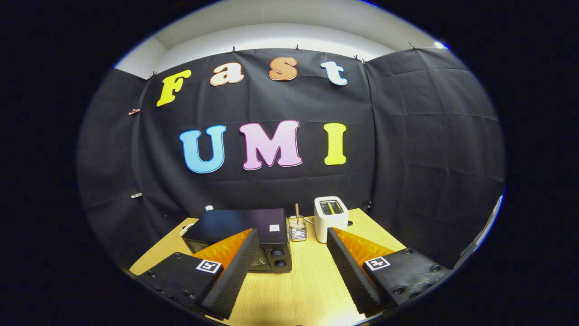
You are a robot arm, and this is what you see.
**Measure how far the spot at pixel (x=349, y=165) and the spot at pixel (x=388, y=97) are from each other. I need it in cm.**
71.7 centimetres

**Distance of the spot at pixel (x=284, y=155) relative to the spot at pixel (x=302, y=116)? I need it in cm.**
32.8 centimetres

**At what distance from the camera does the spot at pixel (x=323, y=77) appear? I need it in cm.**
93.6 centimetres

**Can you measure the spot at pixel (x=321, y=96) to the spot at pixel (x=298, y=86)? I need it in cm.**
18.7 centimetres

**Find the distance between the spot at pixel (x=302, y=116) and the camera. I need it in cm.**
95.2 centimetres

**Give me the depth of the spot at pixel (x=284, y=155). I need it in cm.**
96.3 centimetres

**At what distance from the camera does the spot at pixel (x=388, y=97) appear? I need it in cm.**
84.6 centimetres

